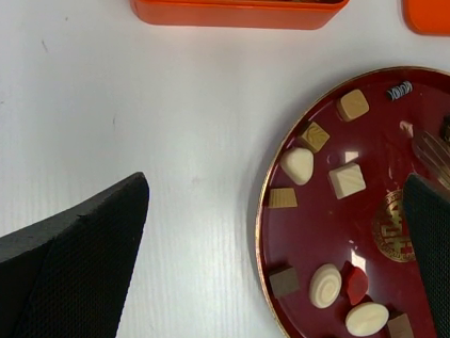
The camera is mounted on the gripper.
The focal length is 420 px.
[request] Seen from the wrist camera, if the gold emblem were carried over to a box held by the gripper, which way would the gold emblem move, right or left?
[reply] Left
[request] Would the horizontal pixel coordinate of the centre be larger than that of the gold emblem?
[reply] No
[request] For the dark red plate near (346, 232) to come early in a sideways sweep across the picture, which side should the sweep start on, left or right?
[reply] Right
